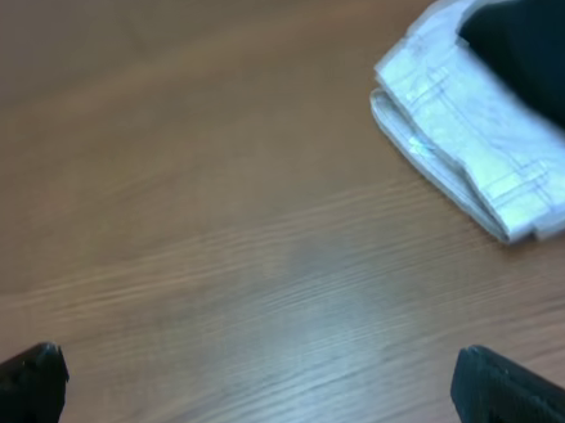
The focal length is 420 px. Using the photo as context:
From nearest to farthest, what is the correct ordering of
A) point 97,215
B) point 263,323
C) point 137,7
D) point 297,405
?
point 297,405, point 263,323, point 97,215, point 137,7

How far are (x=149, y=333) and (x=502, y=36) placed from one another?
43.5 cm

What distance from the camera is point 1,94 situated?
0.663 meters

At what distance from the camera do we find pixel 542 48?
0.369 metres

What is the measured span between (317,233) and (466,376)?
1.143 ft

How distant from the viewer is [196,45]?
2.169 feet

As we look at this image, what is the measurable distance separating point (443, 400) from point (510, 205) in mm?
172

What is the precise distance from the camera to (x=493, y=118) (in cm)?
40.3

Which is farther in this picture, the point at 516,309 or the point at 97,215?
the point at 97,215

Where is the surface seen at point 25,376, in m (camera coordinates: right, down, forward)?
(-0.049, 0.031, 0.076)

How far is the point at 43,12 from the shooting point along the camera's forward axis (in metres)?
0.576

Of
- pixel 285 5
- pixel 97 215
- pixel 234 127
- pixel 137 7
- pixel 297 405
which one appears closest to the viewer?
pixel 297 405

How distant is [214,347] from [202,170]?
222 mm

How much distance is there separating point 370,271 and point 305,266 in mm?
63

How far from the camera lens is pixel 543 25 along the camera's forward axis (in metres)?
0.377

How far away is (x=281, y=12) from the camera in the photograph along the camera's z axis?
664 millimetres

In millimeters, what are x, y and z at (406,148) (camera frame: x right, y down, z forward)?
(133, -68, 462)

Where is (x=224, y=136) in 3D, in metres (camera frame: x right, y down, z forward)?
(-0.076, -0.097, 0.540)

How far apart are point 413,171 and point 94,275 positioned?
0.373 meters

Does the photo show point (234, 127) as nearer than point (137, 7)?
Yes

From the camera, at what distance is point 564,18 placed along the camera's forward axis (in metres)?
0.377

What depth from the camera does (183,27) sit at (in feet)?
2.120
